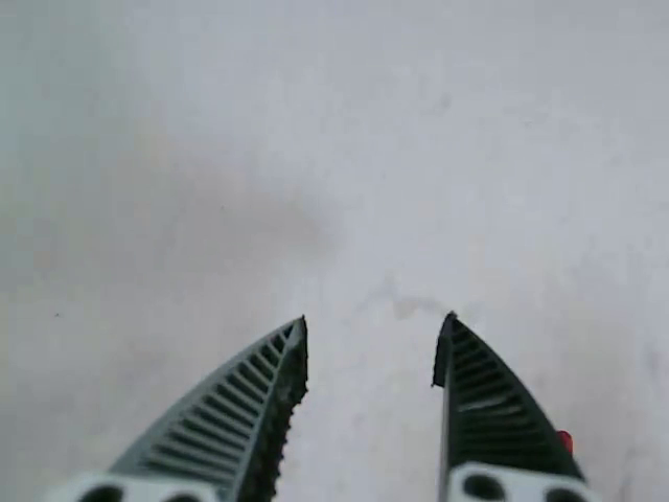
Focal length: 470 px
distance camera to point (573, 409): 18.3 centimetres
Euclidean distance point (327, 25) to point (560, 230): 12.5 centimetres
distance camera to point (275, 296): 17.2 centimetres
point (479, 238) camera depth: 18.7 centimetres
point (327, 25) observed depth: 19.1 centimetres
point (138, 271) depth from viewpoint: 16.7 centimetres
